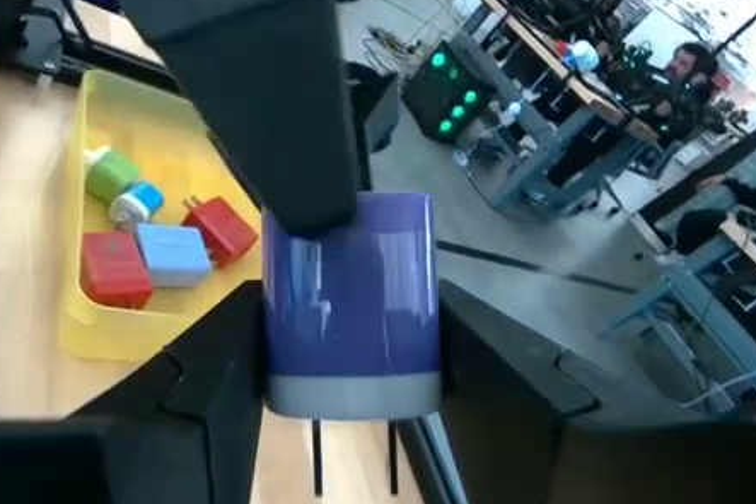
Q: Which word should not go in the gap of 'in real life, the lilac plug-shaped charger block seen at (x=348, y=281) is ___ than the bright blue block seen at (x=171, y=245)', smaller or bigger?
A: Bigger
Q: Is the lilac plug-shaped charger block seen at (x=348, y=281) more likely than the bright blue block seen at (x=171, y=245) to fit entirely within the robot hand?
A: Yes
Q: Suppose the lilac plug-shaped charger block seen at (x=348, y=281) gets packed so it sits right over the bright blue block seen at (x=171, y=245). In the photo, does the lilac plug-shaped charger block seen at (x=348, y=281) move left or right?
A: Left
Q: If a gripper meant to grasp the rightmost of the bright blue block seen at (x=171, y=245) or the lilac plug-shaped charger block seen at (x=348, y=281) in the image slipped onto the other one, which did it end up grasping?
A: The bright blue block
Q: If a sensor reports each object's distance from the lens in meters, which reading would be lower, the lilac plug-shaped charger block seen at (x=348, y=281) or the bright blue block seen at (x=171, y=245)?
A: The lilac plug-shaped charger block
